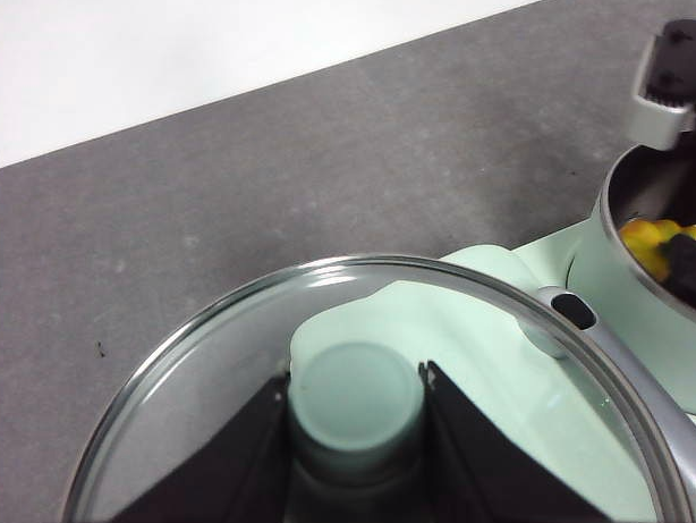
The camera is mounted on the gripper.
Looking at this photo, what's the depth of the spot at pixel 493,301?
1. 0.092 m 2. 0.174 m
2

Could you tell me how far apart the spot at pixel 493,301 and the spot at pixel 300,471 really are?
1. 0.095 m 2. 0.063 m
1

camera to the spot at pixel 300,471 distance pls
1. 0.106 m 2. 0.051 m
1

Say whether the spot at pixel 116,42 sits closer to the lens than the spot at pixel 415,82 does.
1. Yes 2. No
1

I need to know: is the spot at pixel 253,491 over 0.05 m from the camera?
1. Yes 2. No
1

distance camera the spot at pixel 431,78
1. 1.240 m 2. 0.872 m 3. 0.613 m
3

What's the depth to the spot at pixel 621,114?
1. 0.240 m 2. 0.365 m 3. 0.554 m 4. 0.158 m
3

